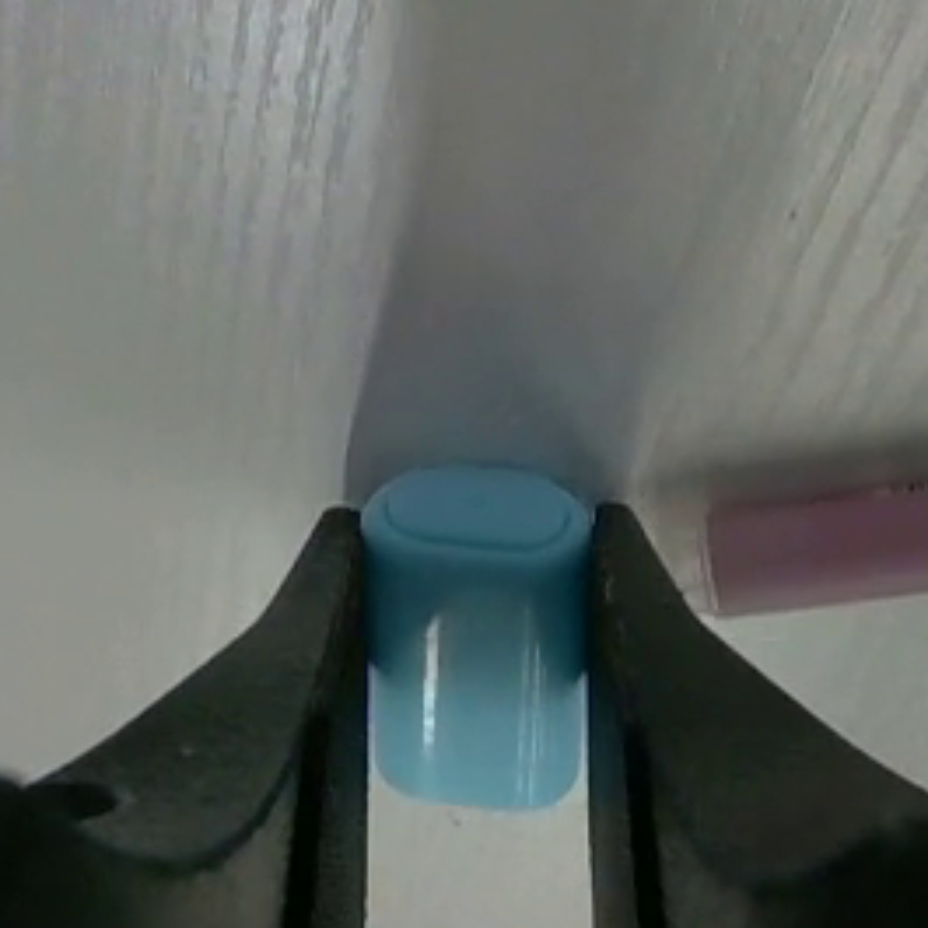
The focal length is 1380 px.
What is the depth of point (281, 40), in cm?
11.9
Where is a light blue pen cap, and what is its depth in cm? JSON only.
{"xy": [471, 548], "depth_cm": 13.5}
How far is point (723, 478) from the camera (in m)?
0.15
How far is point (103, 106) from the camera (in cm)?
12.5
